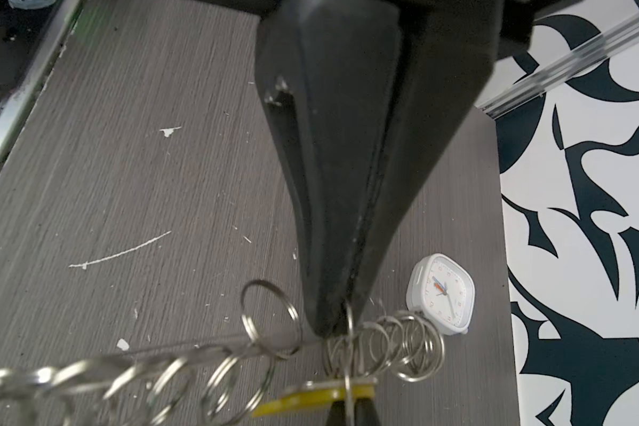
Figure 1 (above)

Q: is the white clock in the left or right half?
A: Right.
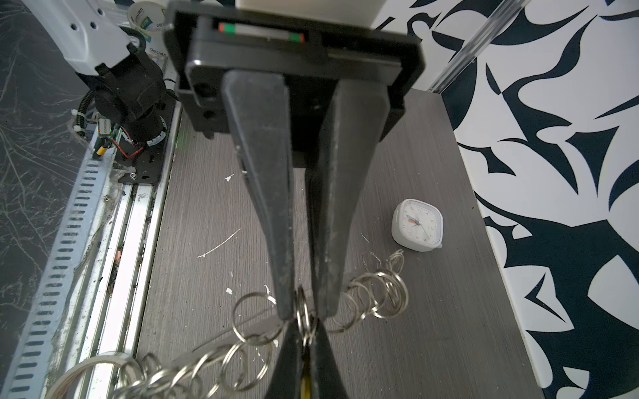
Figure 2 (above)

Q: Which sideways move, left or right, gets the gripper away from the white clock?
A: Left.
